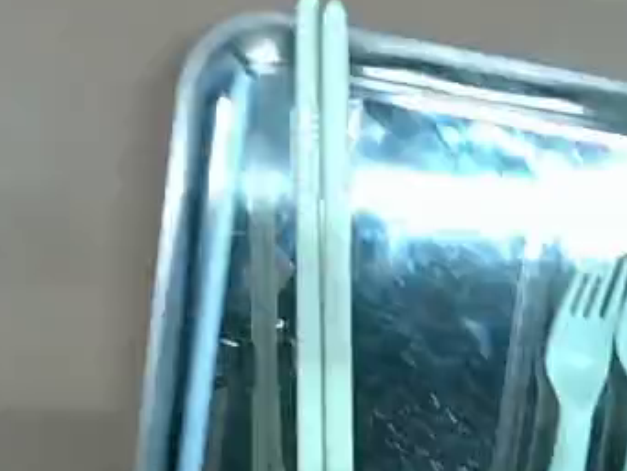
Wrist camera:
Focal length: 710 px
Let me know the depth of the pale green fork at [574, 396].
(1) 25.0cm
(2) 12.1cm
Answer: 1
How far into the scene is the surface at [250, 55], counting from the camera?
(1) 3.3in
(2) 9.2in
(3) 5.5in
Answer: 2
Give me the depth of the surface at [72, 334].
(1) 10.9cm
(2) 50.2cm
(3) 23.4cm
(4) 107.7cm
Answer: 3
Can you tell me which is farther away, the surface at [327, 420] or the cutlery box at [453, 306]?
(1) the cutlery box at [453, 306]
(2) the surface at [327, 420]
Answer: 1
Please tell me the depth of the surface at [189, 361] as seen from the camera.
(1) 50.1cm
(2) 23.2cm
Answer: 2
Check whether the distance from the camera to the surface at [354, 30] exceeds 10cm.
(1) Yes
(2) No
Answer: 1
